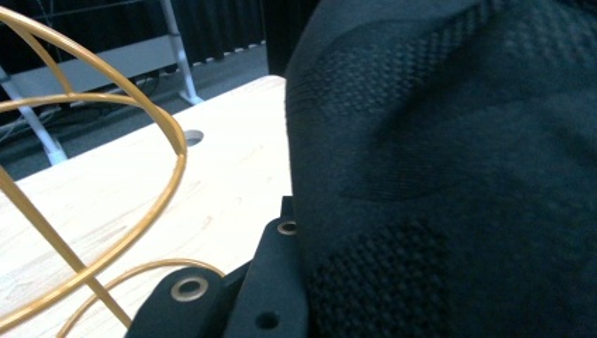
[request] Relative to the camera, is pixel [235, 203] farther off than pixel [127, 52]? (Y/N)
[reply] N.
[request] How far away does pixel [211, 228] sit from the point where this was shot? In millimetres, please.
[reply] 336 millimetres.
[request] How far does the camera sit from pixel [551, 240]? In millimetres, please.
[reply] 49 millimetres.
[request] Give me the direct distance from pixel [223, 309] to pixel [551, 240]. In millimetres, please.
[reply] 62 millimetres.
